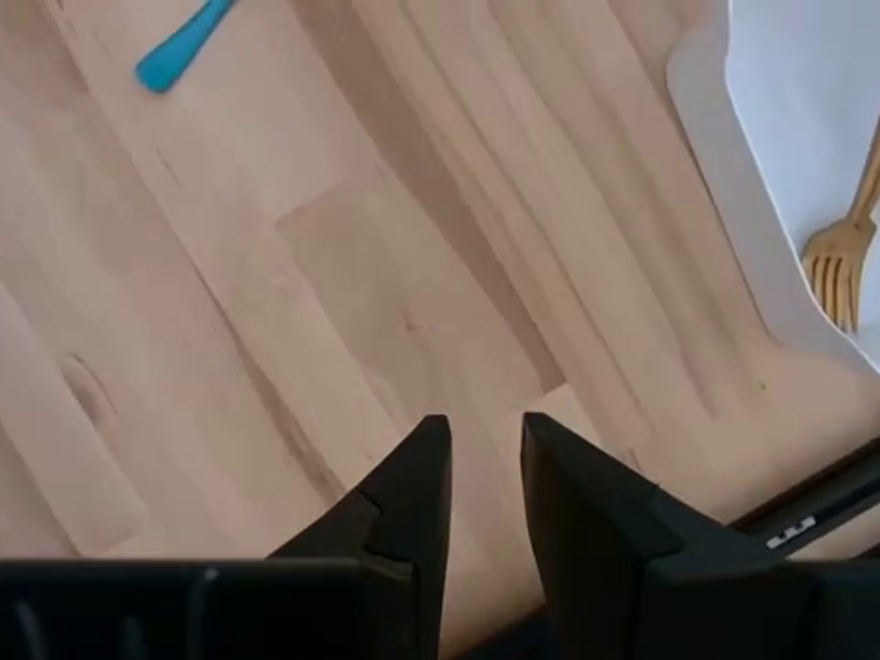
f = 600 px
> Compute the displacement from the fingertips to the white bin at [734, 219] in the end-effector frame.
In the end effector's own frame, reaching the white bin at [734, 219] takes a move of 142 mm right, 3 mm up and 209 mm forward.
